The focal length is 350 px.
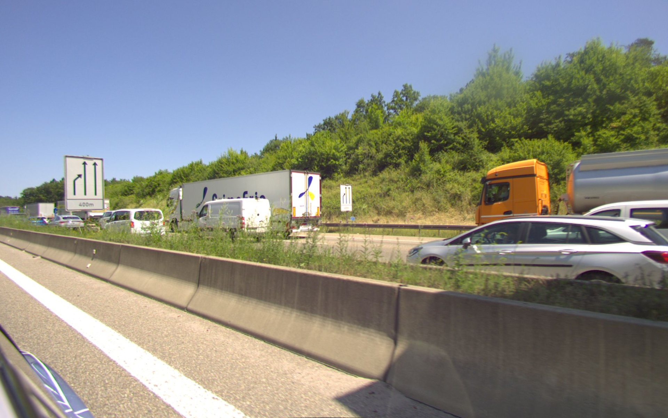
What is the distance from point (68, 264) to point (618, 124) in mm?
32801

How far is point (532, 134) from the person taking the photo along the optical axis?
31.1 metres

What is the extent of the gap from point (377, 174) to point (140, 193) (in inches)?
2022

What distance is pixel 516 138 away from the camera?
99.9 feet

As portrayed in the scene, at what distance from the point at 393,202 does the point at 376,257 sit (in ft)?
57.7

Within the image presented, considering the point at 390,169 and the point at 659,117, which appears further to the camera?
the point at 390,169

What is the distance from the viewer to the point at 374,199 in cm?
3193

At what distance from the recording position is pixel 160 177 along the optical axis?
7200cm

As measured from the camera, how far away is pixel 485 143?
105 ft

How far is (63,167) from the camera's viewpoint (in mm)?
12688

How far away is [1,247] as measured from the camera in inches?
697

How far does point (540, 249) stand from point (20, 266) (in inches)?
541

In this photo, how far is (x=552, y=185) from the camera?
11998mm

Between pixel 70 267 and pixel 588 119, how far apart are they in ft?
111

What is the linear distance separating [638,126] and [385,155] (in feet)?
66.0

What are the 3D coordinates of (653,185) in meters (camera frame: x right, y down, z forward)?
(9.77, -0.65, 10.43)

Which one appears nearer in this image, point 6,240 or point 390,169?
point 6,240

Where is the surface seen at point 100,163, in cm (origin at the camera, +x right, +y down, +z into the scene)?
(-899, -169, 1366)

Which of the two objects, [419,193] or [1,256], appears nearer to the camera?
[1,256]

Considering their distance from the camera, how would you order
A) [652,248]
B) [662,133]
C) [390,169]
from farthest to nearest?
[390,169], [662,133], [652,248]

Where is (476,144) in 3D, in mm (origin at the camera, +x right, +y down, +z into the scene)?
(12595, -5255, 29609)

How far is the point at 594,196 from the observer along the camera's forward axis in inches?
452

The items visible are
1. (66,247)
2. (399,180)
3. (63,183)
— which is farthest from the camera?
(399,180)
